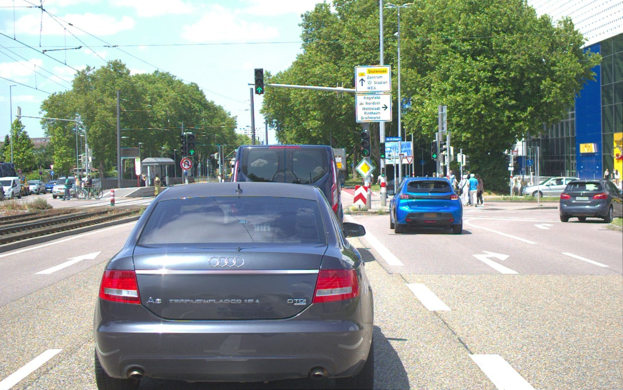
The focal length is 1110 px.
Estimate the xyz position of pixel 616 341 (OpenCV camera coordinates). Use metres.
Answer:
(2.78, 1.35, 10.07)

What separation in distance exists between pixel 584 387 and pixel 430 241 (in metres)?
16.6

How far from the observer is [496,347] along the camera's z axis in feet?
31.7

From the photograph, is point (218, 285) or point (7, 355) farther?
point (7, 355)

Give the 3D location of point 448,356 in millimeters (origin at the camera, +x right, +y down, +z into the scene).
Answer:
(1156, 1355, 9208)

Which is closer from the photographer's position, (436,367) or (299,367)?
(299,367)

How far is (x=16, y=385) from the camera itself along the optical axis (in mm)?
7983

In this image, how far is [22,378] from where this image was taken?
8.18 metres

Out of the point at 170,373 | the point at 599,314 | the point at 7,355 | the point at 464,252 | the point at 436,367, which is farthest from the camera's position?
the point at 464,252

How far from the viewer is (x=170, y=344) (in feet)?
21.4

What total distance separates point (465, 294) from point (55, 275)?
6.31m

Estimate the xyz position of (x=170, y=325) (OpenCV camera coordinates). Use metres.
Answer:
(-0.81, 0.78, 6.51)

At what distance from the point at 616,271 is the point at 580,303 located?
14.9ft

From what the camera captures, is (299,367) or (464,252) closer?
(299,367)

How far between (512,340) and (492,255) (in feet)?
34.0

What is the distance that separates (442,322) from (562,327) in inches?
46.6

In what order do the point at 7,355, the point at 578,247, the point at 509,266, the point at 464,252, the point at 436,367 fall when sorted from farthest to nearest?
the point at 578,247 → the point at 464,252 → the point at 509,266 → the point at 7,355 → the point at 436,367

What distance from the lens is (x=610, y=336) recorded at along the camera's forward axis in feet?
34.2

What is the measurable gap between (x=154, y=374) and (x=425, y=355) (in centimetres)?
338

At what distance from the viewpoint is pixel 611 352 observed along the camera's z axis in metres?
9.47

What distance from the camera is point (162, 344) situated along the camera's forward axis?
6.51 m

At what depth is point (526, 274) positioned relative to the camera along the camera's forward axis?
16.9 metres

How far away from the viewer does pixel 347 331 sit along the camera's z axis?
259 inches
